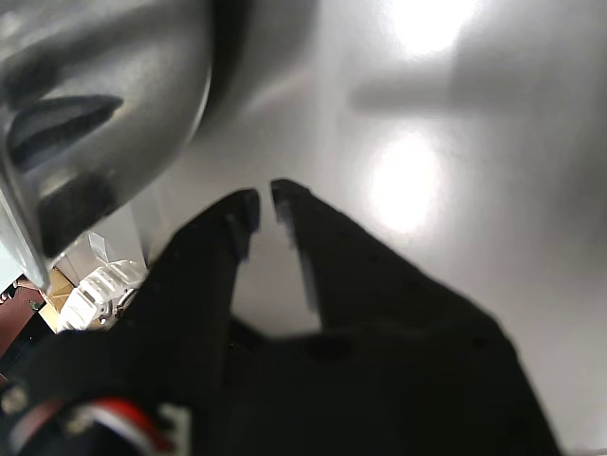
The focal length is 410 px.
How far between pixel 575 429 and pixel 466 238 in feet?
0.493

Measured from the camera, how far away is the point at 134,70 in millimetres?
106

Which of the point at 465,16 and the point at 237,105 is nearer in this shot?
the point at 465,16

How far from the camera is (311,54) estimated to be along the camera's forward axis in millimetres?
130

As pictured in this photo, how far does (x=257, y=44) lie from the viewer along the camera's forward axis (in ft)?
0.458

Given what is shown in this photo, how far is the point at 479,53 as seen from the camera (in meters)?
0.099

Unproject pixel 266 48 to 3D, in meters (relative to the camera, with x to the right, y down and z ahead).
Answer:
(-0.010, -0.067, 0.139)

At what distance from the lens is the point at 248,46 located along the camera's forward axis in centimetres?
14.2

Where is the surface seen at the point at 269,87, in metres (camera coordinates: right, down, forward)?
(-0.009, -0.055, 0.150)

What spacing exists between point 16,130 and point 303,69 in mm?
98

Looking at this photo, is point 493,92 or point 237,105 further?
point 237,105

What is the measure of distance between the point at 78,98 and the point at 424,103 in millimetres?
103

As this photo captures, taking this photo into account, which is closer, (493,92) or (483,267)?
(493,92)

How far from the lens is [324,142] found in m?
0.153

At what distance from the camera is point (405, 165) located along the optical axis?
0.139 m

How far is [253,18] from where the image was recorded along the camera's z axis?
132 millimetres

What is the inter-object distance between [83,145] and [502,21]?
0.406 feet

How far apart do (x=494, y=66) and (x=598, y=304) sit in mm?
99

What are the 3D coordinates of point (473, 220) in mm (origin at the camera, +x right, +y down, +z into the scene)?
(64, -4, 135)

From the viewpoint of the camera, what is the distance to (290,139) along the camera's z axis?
0.161 meters

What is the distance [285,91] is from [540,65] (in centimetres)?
9.3
